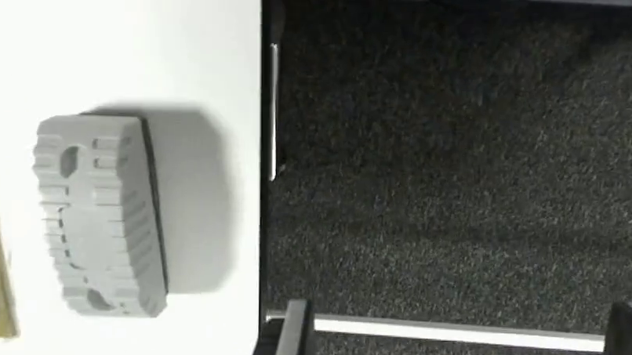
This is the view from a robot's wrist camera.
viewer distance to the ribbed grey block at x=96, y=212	33.2 cm
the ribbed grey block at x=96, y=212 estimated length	12.6 cm
